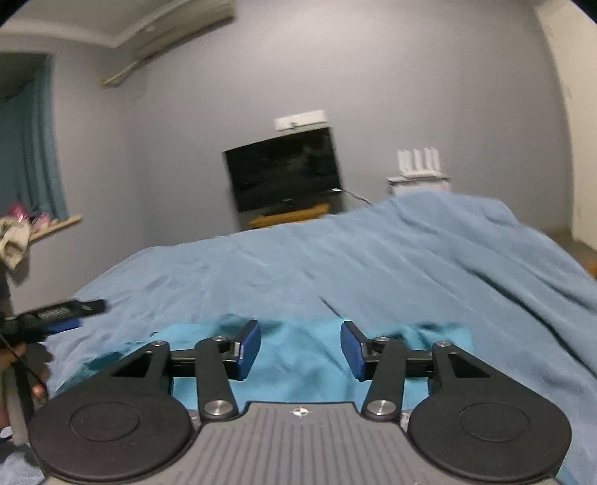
Input: How much distance separates the camera from the blue-covered bed at <410, 269>?
A) 18 cm
B) 29 cm
C) 48 cm
Output: C
Input: Say the depth of pixel <381, 54>.
A) 175 cm
B) 285 cm
Output: A
Input: In this picture, how far from the camera is pixel <189, 65>?
A) 283 cm
B) 201 cm
Output: B
Input: What's farther from the viewpoint: pixel <184, 115> or pixel <480, 108>?
A) pixel <184, 115>
B) pixel <480, 108>
Output: A
